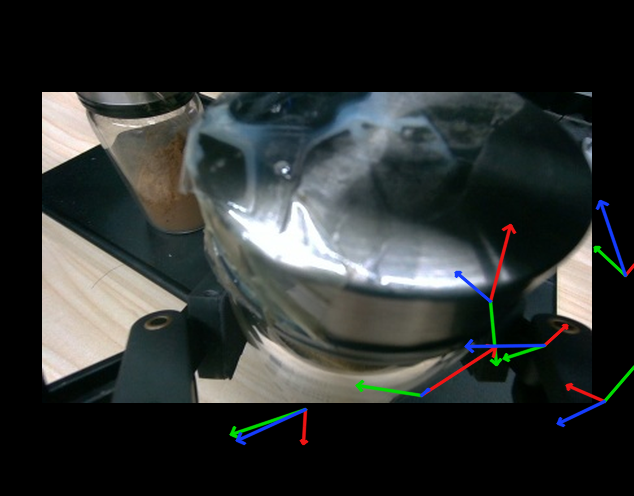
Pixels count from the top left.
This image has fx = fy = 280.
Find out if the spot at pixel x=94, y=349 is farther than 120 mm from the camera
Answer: Yes
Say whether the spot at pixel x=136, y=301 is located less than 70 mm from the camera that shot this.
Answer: No
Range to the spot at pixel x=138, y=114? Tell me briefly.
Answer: The depth is 155 mm.
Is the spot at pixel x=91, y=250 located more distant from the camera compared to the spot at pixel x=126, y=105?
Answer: Yes
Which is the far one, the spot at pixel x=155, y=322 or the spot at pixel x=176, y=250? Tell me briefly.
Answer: Farther: the spot at pixel x=176, y=250
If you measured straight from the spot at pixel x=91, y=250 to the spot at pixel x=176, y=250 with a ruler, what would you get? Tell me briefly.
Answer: I get 58 mm.
